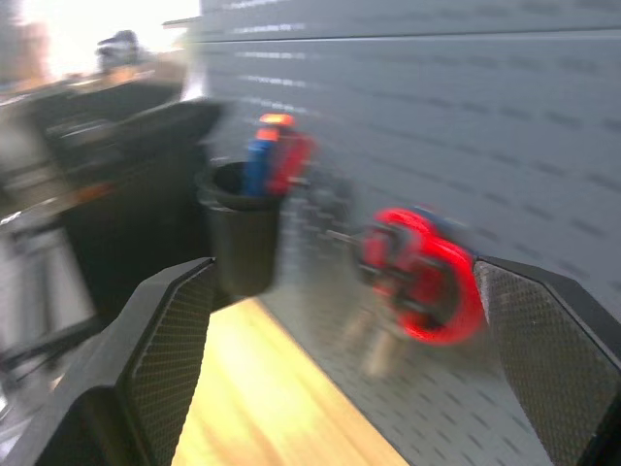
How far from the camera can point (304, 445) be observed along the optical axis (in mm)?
392

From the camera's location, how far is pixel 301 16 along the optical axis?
0.31m

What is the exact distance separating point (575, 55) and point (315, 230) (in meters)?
0.26

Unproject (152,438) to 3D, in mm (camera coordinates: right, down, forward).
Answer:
(-26, 35, 65)

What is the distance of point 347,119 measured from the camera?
11.59 inches

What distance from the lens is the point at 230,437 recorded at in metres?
0.41

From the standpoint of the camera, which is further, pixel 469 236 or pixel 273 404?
pixel 273 404

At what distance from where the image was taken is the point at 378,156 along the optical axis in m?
0.28

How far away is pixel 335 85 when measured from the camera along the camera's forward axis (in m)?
0.29

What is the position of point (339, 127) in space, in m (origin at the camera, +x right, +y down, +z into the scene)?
(0.027, -0.084, 0.306)

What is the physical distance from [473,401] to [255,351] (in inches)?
12.36

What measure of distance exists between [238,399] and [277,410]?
51 millimetres

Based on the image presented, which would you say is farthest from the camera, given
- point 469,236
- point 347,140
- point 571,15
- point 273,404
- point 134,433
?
point 273,404

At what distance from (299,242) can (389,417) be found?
20.0 cm

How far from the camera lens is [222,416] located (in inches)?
16.89

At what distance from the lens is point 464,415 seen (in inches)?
10.85

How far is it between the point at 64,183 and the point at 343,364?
0.33 metres

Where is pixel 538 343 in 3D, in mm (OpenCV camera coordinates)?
(47, 22, 77)

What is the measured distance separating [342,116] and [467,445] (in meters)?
0.27

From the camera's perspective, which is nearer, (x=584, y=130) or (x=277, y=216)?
(x=584, y=130)

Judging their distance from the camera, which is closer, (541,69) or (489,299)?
(489,299)

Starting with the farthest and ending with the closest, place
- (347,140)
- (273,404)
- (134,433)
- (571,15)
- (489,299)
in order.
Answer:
(273,404) → (347,140) → (571,15) → (489,299) → (134,433)

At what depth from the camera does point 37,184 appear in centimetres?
19.8
